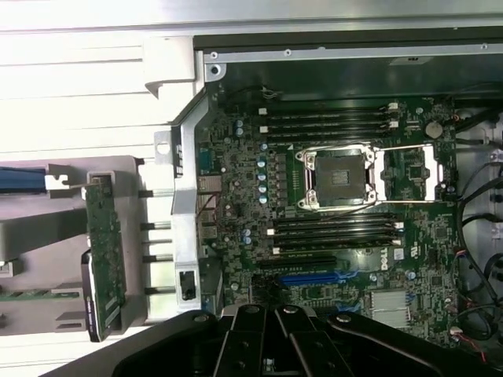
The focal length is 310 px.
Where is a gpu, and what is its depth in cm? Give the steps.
Pixel: (104, 251)
Edges: (97, 175), (107, 336)
Size in the image = √((107 − 97)² + (336 − 175)²) = 161 px
Real size ≈ 16.7 cm
Distance from the camera = focal length × real size / size in the image = 310 × 16.7 / 161 = 32.2 cm
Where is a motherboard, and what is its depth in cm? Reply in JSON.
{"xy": [236, 181], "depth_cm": 35.8}
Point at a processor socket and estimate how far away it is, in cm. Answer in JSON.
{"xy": [342, 177], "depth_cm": 36.0}
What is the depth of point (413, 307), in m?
0.369
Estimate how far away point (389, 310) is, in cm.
36.3
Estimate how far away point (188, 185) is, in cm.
22.3
